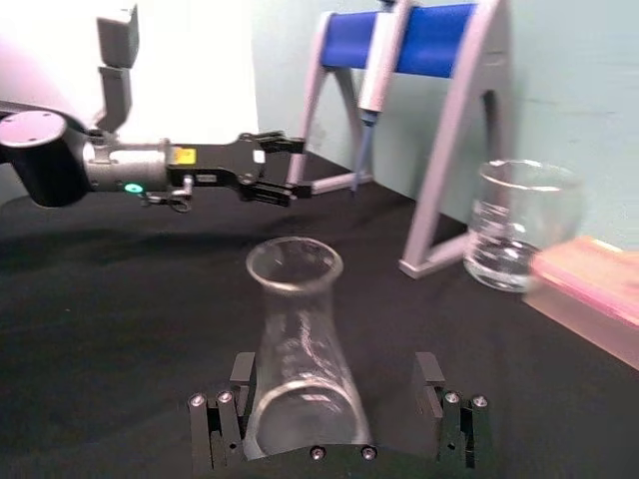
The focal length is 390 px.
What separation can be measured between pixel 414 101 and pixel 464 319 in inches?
13.94

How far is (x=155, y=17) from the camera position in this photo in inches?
36.16

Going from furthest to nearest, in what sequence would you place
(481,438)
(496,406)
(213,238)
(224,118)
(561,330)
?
(224,118)
(213,238)
(561,330)
(496,406)
(481,438)

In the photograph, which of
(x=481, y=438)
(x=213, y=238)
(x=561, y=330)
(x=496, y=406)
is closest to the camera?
(x=481, y=438)

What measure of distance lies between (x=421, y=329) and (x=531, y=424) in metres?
0.113

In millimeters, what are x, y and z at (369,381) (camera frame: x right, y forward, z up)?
(42, 308, -112)

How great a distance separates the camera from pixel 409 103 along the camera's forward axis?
0.593 metres

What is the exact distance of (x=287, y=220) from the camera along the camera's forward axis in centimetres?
57.4

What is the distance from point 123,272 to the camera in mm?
459

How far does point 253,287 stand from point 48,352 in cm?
19.3

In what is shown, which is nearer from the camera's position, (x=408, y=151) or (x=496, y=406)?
(x=496, y=406)

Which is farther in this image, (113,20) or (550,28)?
(550,28)

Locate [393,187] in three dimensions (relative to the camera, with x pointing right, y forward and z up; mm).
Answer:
(132, 675, 90)

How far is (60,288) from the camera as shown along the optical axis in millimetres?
433

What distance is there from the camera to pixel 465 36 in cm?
36.0

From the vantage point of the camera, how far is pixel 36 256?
1.628ft

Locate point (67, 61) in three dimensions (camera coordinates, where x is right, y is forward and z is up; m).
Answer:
(-0.569, 0.887, 0.407)

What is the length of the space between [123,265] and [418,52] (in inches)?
16.44

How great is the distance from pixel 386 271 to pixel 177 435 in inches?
10.59

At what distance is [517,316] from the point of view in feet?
1.220

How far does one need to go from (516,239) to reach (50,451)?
418 millimetres

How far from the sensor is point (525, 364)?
1.045ft
